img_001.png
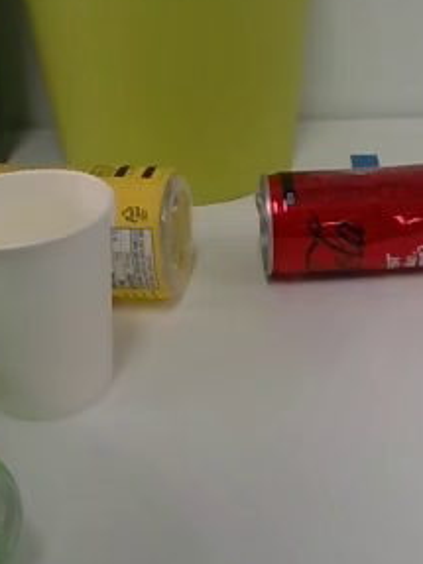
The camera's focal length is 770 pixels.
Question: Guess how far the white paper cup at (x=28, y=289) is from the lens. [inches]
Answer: 10.6 inches

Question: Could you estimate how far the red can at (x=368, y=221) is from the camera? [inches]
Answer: 14.7 inches

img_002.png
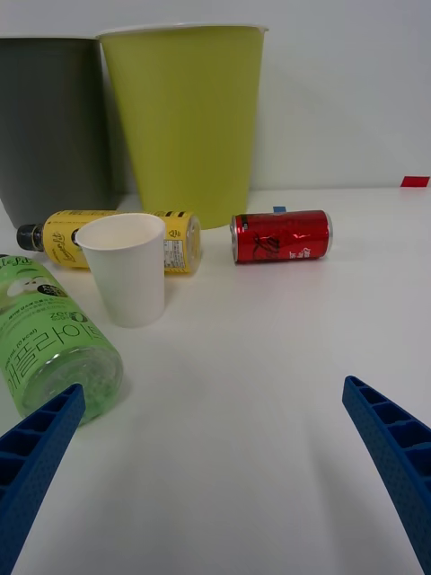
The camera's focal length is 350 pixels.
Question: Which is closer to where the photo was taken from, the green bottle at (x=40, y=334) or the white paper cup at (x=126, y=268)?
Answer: the green bottle

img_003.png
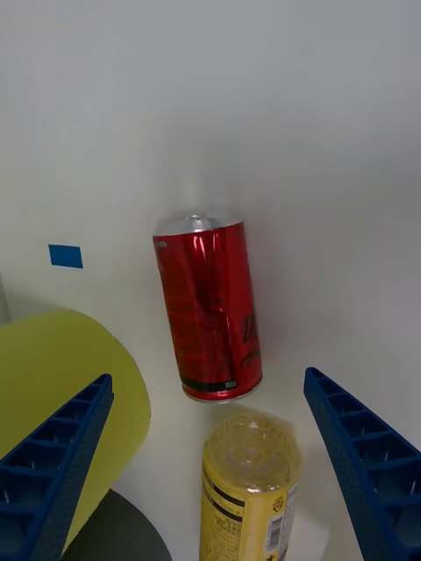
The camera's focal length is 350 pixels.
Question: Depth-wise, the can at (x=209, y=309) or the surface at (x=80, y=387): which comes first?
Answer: the can at (x=209, y=309)

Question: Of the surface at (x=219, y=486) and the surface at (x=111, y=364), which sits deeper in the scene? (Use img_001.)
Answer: the surface at (x=111, y=364)

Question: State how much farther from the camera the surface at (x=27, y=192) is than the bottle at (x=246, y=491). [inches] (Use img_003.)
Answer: 3.9 inches

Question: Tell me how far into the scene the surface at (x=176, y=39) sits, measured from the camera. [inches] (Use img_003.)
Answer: 7.8 inches

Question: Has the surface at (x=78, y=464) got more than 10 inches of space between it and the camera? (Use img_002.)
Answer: no

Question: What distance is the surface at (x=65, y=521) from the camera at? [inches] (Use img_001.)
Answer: 10.2 inches

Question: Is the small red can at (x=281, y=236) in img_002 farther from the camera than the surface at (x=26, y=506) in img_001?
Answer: yes

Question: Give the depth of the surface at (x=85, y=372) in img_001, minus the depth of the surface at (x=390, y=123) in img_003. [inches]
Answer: 5.5 inches

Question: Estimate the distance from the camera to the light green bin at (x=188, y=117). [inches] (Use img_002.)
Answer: 15.8 inches

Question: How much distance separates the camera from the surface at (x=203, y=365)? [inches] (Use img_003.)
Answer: 7.6 inches

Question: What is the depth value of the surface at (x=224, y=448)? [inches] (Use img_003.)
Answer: 8.6 inches

